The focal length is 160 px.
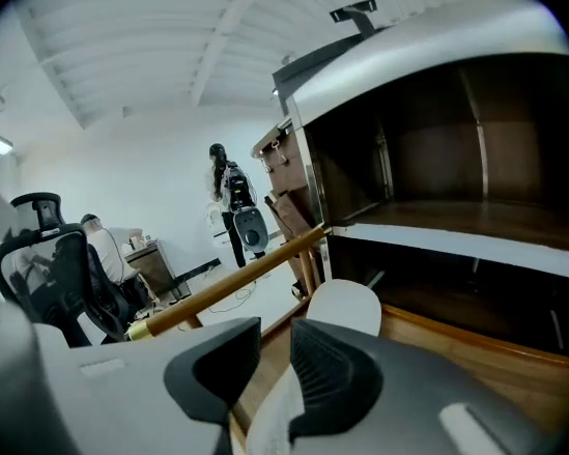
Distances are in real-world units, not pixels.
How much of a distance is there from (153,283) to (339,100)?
2.168 meters

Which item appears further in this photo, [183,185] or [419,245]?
[183,185]

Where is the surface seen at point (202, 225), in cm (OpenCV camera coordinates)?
(-121.3, -4.3, 215.5)

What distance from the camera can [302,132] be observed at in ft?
1.025

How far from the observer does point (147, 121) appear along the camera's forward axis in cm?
154.9

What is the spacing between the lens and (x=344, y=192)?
0.412 metres

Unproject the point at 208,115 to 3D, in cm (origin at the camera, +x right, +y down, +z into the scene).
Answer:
(-119.1, -184.3, 211.0)

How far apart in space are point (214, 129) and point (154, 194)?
1.375 meters

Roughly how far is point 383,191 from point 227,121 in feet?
9.031

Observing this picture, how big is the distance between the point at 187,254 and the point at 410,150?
2509mm

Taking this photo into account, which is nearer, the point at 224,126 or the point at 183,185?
the point at 183,185

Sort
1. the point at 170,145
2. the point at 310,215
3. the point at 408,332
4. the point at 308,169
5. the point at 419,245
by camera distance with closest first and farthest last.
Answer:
the point at 408,332 → the point at 419,245 → the point at 308,169 → the point at 310,215 → the point at 170,145

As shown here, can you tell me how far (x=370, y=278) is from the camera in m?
0.571

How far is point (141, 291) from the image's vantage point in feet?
3.429

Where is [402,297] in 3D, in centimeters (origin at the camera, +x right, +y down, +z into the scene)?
(41.4, 23.6, 44.5)

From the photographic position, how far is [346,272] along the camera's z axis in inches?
17.73

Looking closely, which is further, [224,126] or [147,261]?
[224,126]

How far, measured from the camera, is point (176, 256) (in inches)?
74.88

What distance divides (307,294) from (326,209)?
13.56 inches

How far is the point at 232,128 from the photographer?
2386 millimetres

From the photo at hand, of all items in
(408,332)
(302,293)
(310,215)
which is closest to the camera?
(408,332)

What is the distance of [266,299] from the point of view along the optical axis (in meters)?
1.455

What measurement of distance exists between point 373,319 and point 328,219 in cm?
23.3
